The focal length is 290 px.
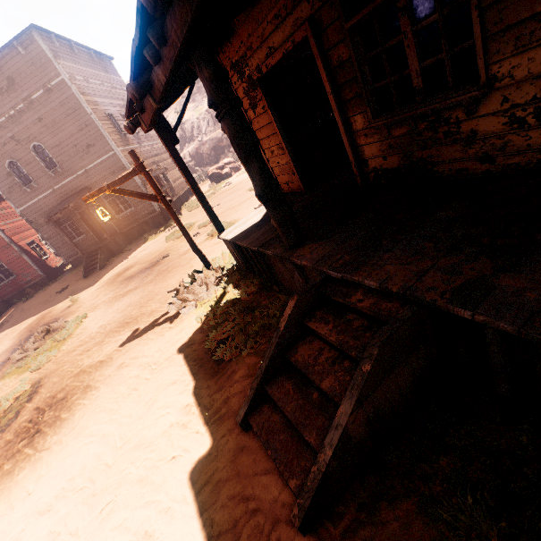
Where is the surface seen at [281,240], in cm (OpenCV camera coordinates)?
(17, -45, 443)

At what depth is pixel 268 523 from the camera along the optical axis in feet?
7.50

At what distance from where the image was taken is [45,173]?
57.1ft

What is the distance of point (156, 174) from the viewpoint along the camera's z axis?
17.5 meters

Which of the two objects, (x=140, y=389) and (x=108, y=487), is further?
(x=140, y=389)

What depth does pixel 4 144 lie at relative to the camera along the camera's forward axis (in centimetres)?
1666

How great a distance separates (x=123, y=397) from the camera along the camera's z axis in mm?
4765

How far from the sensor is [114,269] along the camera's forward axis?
48.0 feet

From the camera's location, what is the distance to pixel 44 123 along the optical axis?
638 inches

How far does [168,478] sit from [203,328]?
2.65 meters

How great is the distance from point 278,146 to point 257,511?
593cm

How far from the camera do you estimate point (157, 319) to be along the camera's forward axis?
6.85 metres

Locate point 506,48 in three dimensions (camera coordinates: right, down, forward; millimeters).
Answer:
(2007, -1882, 2462)

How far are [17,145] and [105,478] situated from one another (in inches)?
812

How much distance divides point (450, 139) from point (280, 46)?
2802mm

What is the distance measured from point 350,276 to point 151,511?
10.2 ft

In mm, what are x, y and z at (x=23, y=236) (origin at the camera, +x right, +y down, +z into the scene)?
(-17618, -2406, 20584)

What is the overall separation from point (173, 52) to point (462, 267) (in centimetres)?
316

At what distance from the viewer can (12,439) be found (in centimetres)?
538

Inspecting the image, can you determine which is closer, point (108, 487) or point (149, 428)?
point (108, 487)

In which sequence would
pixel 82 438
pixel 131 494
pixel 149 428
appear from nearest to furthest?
pixel 131 494 → pixel 149 428 → pixel 82 438

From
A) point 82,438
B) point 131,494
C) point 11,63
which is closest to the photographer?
point 131,494

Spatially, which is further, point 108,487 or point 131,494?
point 108,487
